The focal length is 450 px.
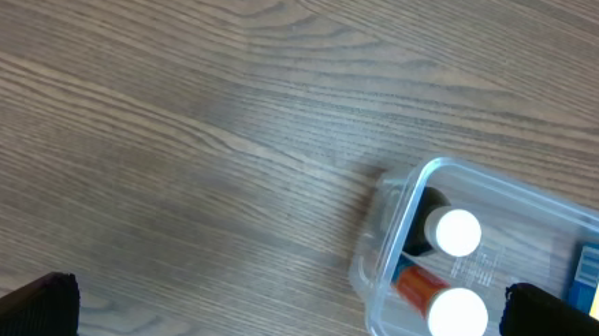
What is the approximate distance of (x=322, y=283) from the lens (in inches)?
15.22

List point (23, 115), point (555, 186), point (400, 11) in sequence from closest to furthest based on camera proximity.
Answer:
point (23, 115) → point (400, 11) → point (555, 186)

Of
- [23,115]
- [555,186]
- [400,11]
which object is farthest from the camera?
[555,186]

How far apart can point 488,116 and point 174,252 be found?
0.302m

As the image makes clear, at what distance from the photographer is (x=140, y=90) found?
1.176 ft

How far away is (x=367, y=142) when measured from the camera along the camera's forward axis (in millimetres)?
389

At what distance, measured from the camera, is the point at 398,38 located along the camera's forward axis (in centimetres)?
39.1

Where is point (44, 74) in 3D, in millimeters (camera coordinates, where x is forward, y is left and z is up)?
(347, 205, 75)

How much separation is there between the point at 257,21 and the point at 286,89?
63 mm

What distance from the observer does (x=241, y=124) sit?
1.220 feet

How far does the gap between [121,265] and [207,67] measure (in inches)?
6.95

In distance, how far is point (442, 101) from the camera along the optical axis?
39.9 centimetres

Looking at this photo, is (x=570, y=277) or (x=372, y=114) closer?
(x=372, y=114)

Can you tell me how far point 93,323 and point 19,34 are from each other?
0.239 metres

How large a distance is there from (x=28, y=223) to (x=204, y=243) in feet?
0.458

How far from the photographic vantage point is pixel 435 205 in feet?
1.047

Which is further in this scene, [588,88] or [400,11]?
[588,88]

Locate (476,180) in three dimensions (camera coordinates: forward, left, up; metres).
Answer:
(0.318, -0.125, -0.009)

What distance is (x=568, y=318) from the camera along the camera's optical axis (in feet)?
0.256

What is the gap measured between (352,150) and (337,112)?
36mm

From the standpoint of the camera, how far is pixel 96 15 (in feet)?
1.152

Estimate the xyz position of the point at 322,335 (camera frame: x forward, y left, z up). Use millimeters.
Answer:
(388, -19, -142)

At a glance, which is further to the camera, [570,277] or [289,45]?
[570,277]
